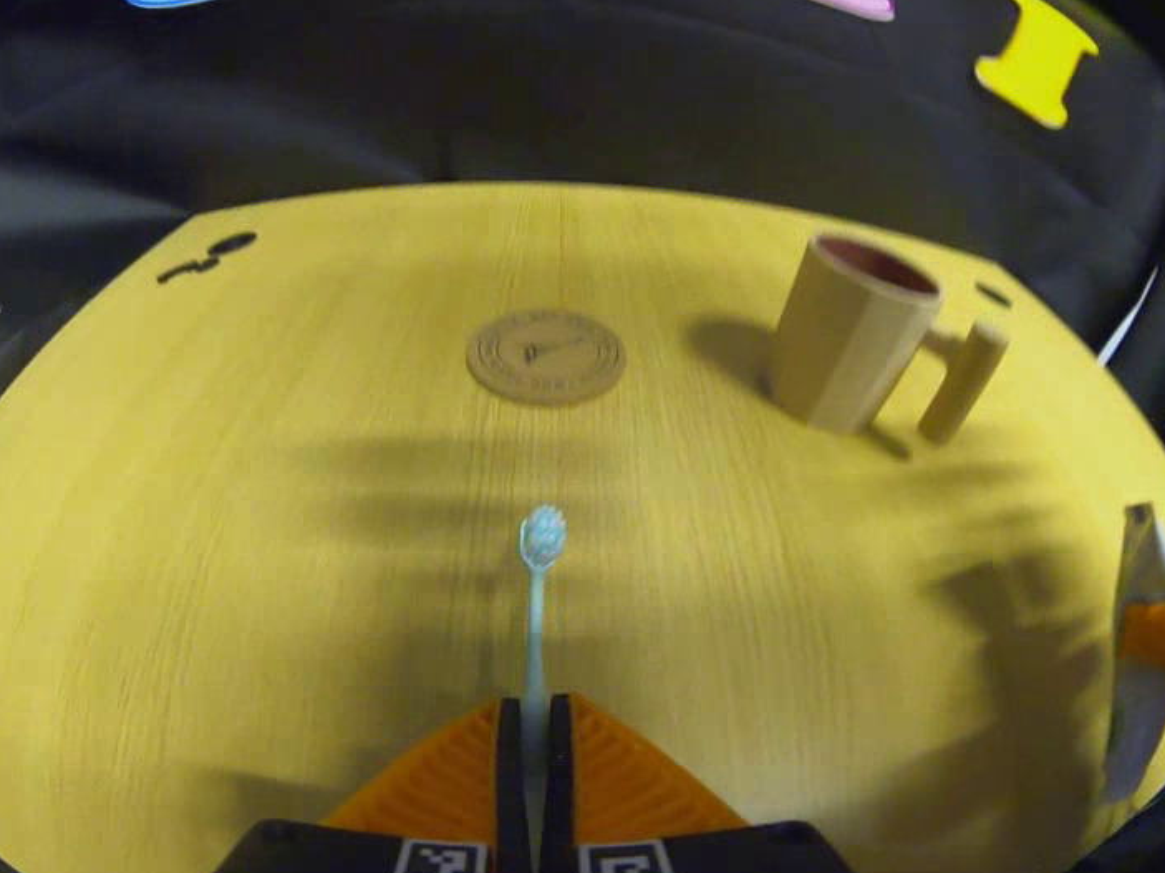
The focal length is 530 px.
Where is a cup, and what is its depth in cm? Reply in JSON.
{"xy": [849, 332], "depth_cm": 21.5}
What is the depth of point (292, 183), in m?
0.491
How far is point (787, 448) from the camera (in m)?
0.257
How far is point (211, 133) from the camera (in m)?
0.388
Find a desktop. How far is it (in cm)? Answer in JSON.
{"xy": [176, 529], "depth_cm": 21.4}
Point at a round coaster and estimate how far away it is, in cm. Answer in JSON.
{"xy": [547, 355], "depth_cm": 30.2}
